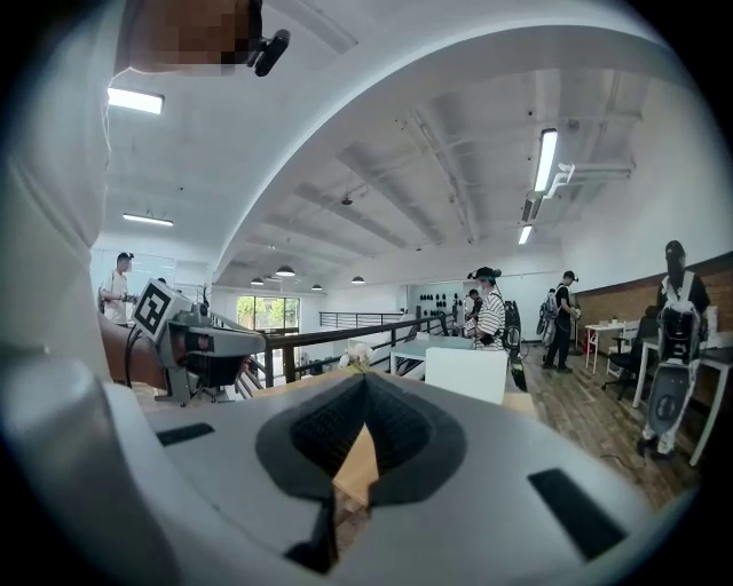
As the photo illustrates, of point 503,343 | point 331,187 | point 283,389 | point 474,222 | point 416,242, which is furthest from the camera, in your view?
point 416,242

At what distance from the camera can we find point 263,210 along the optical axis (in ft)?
4.760

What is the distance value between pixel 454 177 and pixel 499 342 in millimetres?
2773

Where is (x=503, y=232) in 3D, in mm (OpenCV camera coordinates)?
(4253, -1747, 4383)

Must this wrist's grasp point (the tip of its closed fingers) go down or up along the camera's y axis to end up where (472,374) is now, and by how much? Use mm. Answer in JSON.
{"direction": "down", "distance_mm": 202}

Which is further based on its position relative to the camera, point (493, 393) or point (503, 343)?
point (503, 343)

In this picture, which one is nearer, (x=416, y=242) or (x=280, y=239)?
(x=280, y=239)

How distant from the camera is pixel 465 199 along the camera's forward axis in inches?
122.86

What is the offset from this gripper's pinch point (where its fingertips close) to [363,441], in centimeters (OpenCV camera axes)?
(-0.2, 47.0, 37.1)

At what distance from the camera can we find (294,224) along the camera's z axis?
4.608m

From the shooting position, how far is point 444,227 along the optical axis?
478.7cm

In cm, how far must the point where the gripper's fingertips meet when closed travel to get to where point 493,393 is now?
52.9

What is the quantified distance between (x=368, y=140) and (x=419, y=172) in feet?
3.699

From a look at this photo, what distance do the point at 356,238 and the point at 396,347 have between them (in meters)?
4.718

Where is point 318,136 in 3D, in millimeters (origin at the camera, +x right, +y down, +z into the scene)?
(-266, -857, 763)

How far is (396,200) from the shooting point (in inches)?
139.84

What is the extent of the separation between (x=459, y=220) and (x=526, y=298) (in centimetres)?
319.7

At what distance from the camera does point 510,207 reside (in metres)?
3.124

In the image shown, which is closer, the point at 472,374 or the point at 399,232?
the point at 472,374

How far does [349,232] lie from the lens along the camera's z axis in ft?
17.940

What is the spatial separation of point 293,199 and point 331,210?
92.9 centimetres

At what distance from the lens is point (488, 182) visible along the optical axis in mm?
2542

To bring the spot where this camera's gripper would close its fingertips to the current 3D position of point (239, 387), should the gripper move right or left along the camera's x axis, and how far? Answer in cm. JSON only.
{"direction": "left", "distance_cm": 146.1}

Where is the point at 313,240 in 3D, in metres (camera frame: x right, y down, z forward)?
(-1.816, -1.652, 5.640)

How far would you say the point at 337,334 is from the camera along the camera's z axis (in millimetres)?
1432

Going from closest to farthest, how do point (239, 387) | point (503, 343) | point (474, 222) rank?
point (503, 343)
point (239, 387)
point (474, 222)

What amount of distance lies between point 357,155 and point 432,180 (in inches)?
58.46
